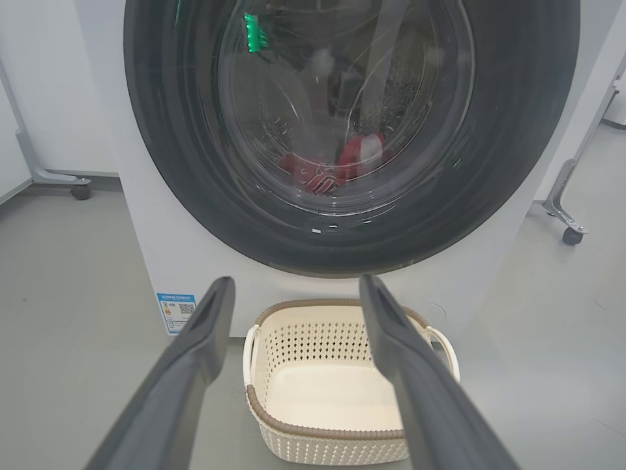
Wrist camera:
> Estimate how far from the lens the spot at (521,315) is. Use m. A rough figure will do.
Approximately 0.74 m.
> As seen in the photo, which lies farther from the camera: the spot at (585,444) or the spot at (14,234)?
That would be the spot at (14,234).
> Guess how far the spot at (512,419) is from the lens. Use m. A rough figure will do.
Roughly 0.53 m.
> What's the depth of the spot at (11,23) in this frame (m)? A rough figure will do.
The depth is 0.71 m.
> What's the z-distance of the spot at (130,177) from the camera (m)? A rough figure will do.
Estimated at 0.39 m.
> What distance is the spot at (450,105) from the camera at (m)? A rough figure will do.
Approximately 0.39 m.
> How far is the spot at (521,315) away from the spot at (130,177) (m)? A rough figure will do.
0.82 m or so.
